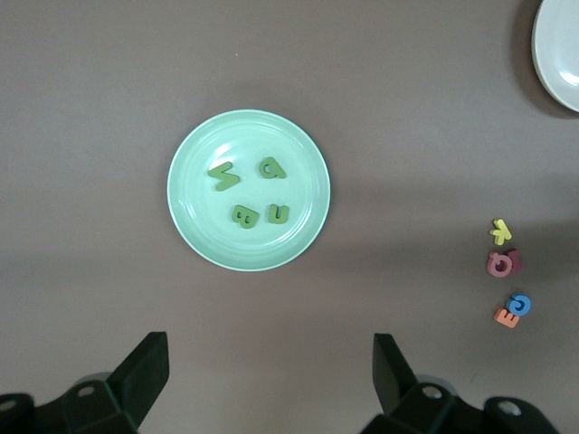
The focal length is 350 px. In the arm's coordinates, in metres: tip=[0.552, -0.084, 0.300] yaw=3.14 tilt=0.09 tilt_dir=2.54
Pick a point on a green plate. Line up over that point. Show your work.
Green plate: pixel (248, 184)
Going straight down, the gripper lands at: (267, 237)
Error right in the picture ≈ -0.023 m
Error up in the picture ≈ 0.069 m
Picture right, in the arm's axes = (cos(yaw), sin(yaw)) = (cos(3.14), sin(3.14)) = (-1.000, 0.002)
Picture up, in the arm's axes = (-sin(yaw), cos(yaw)) = (-0.002, -1.000)
Move = error right × picture right + error up × picture up = -0.023 × (-1.000, 0.002) + 0.069 × (-0.002, -1.000) = (0.023, -0.069) m
New position = tip + move = (0.552, -0.084) + (0.023, -0.069) = (0.575, -0.153) m
Length of the move = √(0.023² + (-0.069)²) = 0.073 m
Lined up to begin with (within 0.02 m)? 0.073 ≥ 0.02, so no
